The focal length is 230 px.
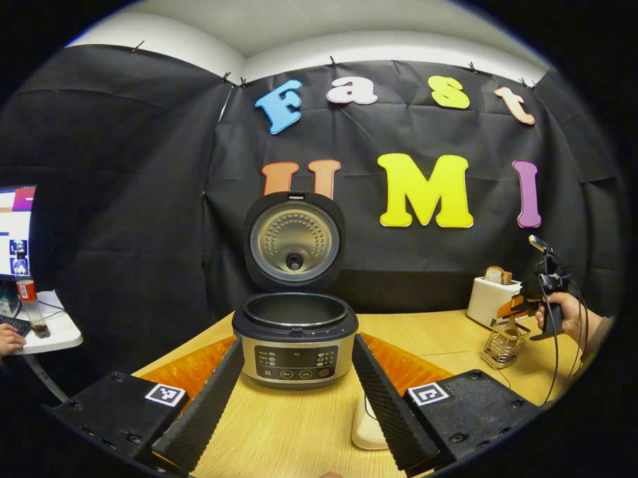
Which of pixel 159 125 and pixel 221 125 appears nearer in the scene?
pixel 159 125

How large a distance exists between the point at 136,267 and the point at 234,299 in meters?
0.424

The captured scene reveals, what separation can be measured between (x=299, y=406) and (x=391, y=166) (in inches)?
30.62

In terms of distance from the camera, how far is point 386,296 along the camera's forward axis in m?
0.721

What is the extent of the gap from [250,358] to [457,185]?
0.773m

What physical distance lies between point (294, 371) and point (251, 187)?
0.745 m

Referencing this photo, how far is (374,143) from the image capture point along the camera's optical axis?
725 mm

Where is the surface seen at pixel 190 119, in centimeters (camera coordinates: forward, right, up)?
(74.8, -56.2, 61.8)

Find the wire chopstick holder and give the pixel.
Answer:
[503, 345]

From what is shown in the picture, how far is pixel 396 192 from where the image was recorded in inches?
27.53

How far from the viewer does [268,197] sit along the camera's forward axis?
1.368ft

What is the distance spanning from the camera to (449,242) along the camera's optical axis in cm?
64.6

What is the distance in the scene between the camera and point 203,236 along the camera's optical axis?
0.829 metres

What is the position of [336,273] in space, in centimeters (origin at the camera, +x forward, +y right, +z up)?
(49.0, 4.0, -8.7)

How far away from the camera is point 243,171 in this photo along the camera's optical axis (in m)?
0.836

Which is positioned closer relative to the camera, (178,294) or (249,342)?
(249,342)

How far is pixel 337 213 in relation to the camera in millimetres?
448

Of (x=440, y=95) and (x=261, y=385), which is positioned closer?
(x=261, y=385)
